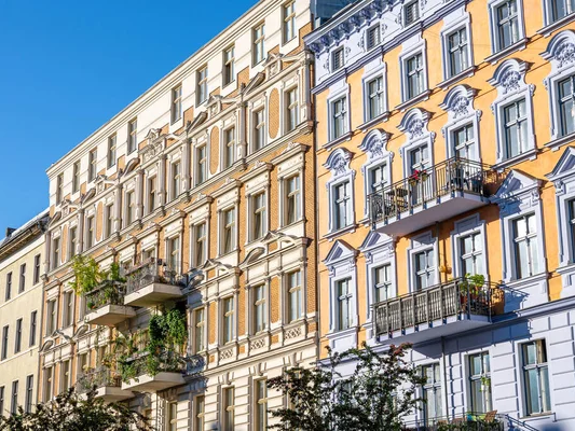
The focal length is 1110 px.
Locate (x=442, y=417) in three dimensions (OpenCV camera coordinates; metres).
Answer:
(4.24, 5.52, 30.42)

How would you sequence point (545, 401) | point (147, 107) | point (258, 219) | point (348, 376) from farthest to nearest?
point (147, 107), point (258, 219), point (348, 376), point (545, 401)

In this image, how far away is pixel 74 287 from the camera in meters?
52.4

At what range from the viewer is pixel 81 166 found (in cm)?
5651

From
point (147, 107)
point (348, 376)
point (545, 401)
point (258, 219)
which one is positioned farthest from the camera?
point (147, 107)

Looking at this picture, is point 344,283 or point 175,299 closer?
point 344,283

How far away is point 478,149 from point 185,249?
1679cm

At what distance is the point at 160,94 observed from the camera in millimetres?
49565

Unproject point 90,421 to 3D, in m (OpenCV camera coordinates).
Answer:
(-6.08, 6.36, 34.32)

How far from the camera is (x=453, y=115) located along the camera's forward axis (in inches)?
1278

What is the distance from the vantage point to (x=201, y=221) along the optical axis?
144 ft

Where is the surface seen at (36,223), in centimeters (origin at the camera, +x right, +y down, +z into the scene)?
(-1345, 43, 5966)

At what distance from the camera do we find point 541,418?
27.7 meters

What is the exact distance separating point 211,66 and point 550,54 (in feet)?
63.2

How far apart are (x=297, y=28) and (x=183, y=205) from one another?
9402 mm

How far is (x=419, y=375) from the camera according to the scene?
31.4 metres

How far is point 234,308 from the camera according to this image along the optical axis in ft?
134

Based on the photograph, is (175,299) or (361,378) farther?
(175,299)

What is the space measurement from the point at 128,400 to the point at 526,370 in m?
22.6

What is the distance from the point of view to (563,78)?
29.1 m

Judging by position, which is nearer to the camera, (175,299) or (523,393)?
(523,393)

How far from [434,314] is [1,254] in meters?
39.0

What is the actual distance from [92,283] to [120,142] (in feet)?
22.4
